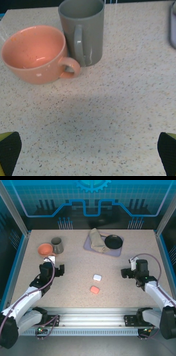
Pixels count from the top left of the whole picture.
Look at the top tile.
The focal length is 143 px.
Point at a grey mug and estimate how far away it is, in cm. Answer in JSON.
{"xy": [81, 31], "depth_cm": 22.6}
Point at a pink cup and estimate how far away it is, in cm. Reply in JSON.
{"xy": [34, 55], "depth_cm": 30.5}
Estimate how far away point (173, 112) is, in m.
0.247
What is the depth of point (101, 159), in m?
0.215
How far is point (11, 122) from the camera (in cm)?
25.8
